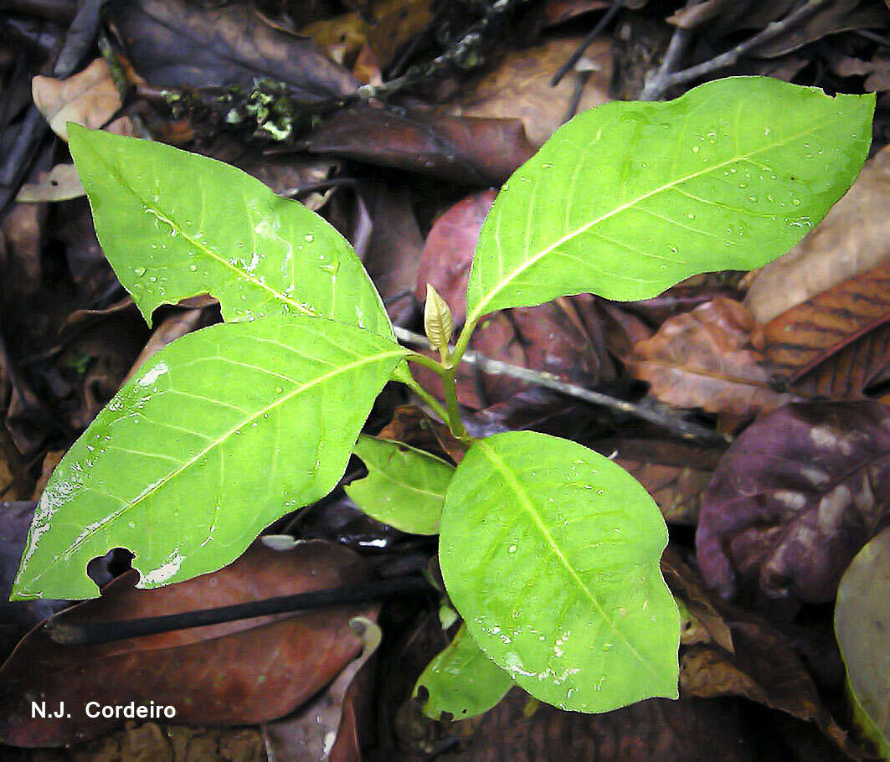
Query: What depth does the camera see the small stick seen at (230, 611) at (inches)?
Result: 9.3 inches
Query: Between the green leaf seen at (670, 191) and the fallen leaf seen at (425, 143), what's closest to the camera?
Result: the green leaf
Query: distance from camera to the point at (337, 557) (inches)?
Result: 10.0 inches
